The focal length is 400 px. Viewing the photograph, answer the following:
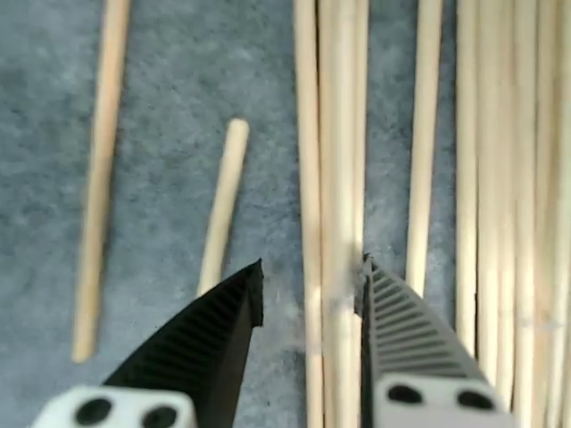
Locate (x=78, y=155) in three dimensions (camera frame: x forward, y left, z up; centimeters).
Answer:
(12.4, 6.4, 1.8)

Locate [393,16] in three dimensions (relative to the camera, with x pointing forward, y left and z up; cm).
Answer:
(10.5, -2.8, 5.1)

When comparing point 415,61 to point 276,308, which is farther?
point 276,308

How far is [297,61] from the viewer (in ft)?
0.360

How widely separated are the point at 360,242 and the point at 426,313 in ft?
0.103

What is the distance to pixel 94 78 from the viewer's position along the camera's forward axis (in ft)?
0.380

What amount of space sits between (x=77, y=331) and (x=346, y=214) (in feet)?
0.342

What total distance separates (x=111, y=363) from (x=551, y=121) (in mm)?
164

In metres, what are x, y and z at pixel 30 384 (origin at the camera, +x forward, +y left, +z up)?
(0.156, 0.099, -0.067)

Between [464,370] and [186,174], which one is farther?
[186,174]

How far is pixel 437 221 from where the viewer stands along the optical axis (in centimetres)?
12.3

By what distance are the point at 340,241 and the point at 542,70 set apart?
7.1 cm

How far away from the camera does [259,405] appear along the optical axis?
15.1 cm

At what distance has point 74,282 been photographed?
13.9 centimetres

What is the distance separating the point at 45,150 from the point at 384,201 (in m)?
0.105

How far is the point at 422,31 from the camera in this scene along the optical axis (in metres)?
0.105

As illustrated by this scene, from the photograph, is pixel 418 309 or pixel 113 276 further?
pixel 113 276

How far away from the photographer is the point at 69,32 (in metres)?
0.112

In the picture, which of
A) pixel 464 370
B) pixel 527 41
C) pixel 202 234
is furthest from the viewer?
pixel 202 234

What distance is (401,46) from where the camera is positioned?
4.23 inches

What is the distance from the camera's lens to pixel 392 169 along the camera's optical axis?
118 millimetres

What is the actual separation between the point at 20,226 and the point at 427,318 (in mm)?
129

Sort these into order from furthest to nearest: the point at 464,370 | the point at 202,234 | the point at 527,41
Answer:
the point at 202,234 > the point at 527,41 > the point at 464,370
